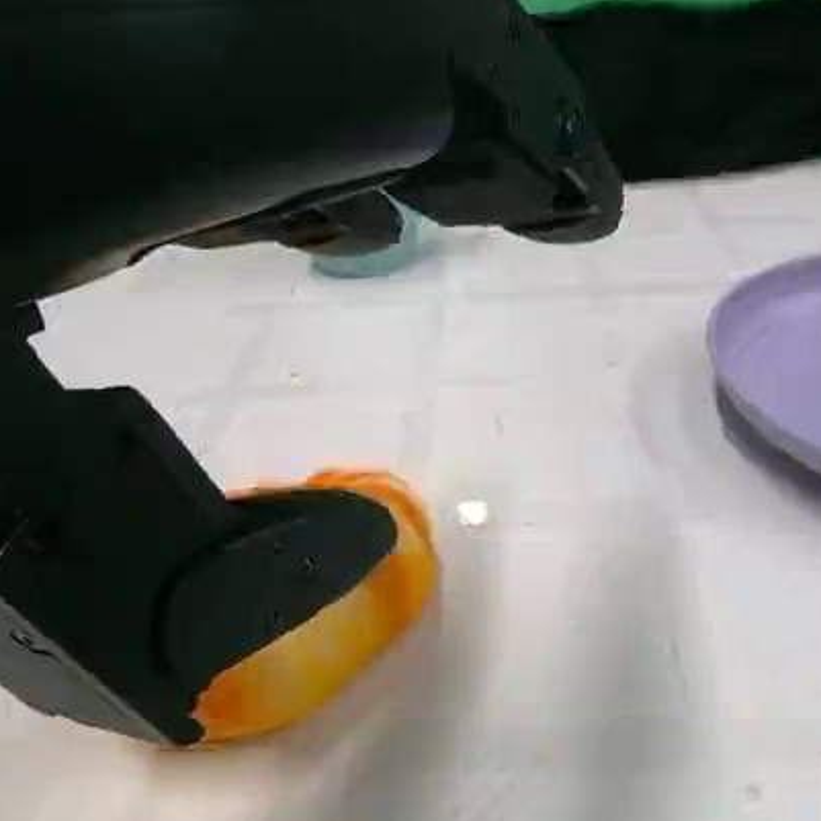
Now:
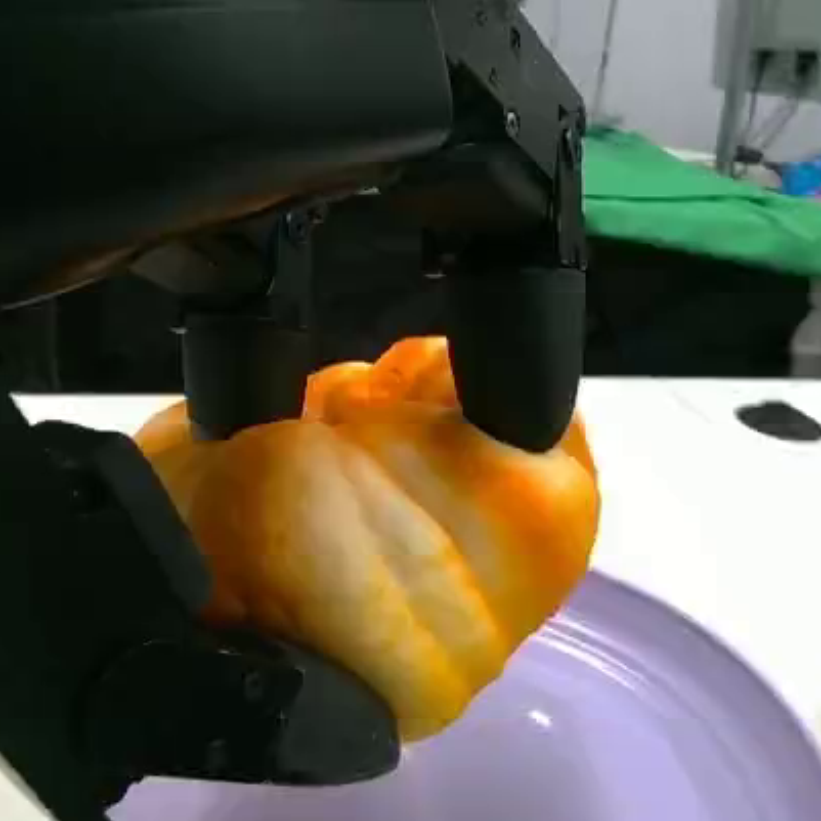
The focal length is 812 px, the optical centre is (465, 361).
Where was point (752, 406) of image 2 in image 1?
out of view
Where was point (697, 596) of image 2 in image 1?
out of view
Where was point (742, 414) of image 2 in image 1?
out of view
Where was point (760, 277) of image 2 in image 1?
out of view
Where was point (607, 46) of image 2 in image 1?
out of view
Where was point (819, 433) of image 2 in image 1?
out of view
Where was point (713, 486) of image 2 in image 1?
out of view
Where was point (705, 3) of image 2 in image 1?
out of view
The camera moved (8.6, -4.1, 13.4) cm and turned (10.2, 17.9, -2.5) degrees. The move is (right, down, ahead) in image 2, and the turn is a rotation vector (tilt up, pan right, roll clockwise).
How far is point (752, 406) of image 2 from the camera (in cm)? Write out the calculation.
Same point in image 1: out of view, so can't triangulate
Depth ≈ 57.1 cm
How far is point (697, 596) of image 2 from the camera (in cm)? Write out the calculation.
Same point in image 1: out of view, so can't triangulate
Depth ≈ 34.2 cm
